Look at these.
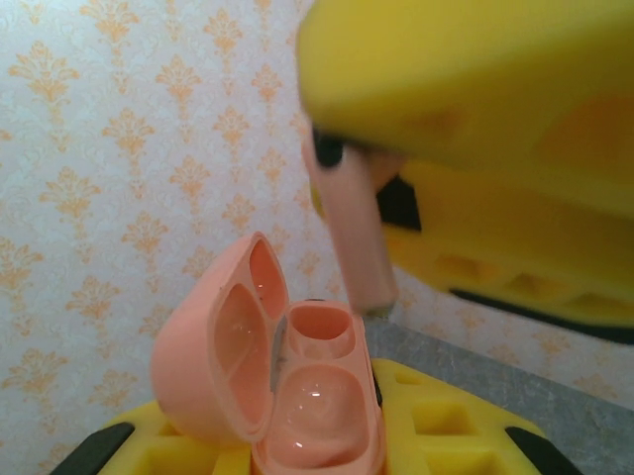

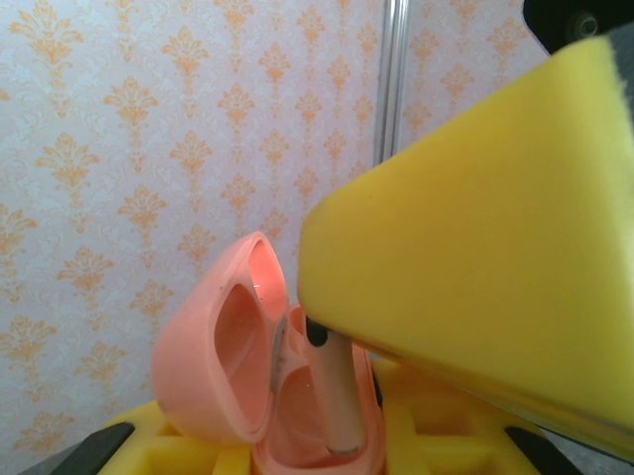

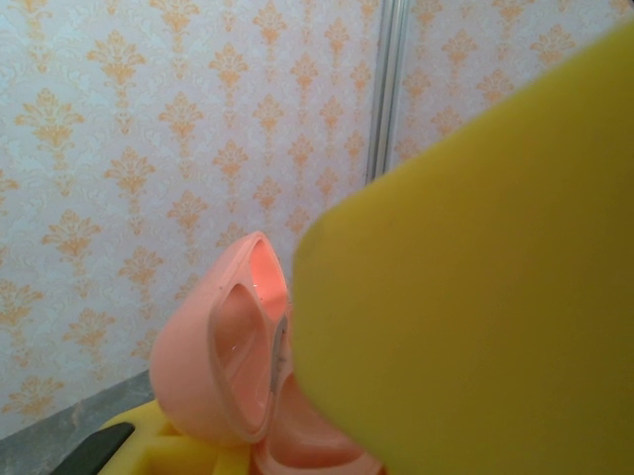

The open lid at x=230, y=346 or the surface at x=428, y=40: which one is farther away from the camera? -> the surface at x=428, y=40
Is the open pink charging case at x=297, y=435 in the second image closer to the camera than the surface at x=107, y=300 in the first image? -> yes
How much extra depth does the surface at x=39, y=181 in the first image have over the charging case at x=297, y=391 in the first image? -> approx. 32.4 centimeters
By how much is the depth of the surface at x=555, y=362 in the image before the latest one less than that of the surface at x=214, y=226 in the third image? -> 54.1 centimeters
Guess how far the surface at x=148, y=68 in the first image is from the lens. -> approx. 45.4 centimeters
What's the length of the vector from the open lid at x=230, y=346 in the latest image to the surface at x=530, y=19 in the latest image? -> approx. 70.4 centimeters
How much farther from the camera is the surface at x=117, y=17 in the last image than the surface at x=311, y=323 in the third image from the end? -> 30.4 centimeters
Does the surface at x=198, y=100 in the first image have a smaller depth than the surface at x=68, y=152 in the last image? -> no
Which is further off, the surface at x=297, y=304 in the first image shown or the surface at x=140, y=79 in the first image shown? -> the surface at x=140, y=79 in the first image shown
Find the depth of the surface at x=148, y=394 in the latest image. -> approx. 51.0 centimeters
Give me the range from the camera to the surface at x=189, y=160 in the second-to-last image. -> approx. 50.8 centimeters
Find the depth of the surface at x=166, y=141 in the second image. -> approx. 48.0 centimeters
